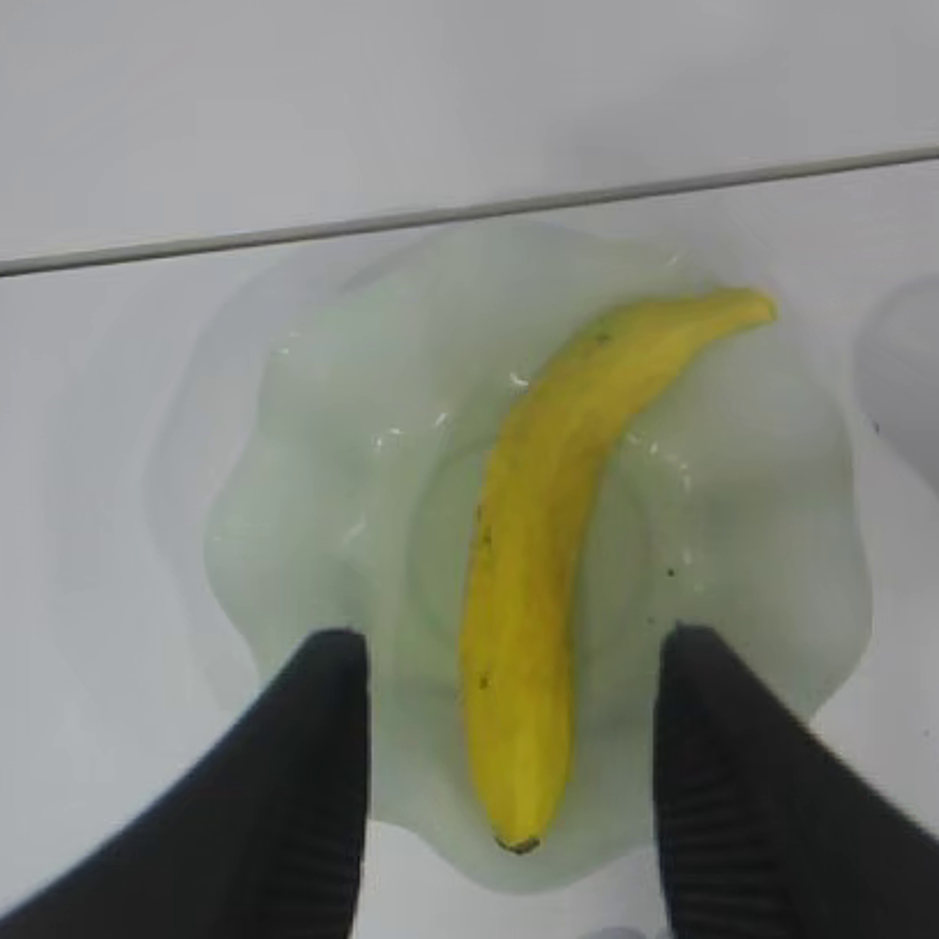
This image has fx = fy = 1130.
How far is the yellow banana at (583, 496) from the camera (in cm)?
38.0
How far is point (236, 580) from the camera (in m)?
0.369
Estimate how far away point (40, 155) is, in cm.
44.7
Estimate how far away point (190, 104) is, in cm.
45.8
